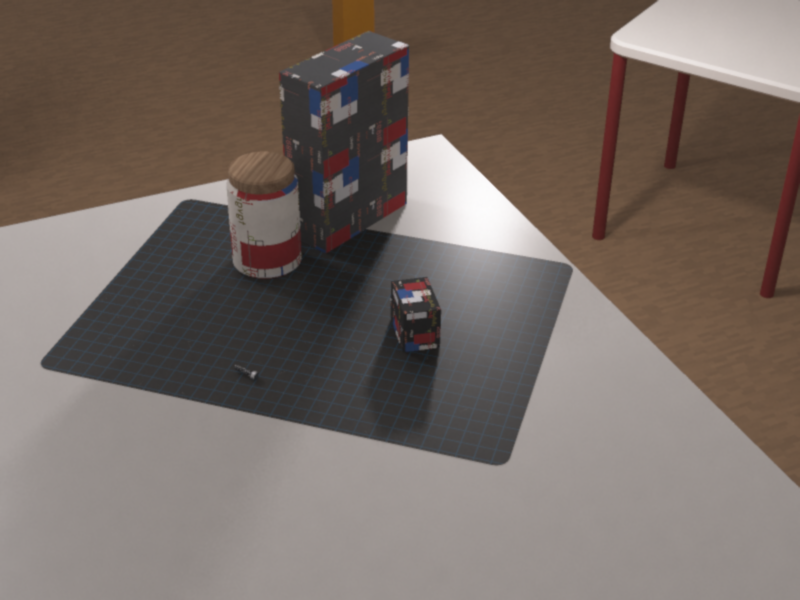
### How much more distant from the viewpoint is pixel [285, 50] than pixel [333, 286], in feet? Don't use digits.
seven feet

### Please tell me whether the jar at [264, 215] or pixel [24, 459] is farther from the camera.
the jar at [264, 215]

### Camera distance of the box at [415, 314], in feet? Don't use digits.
four feet

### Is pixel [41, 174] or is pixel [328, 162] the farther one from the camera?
pixel [41, 174]

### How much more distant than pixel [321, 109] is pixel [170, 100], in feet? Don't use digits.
six feet

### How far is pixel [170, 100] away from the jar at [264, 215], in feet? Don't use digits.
six feet

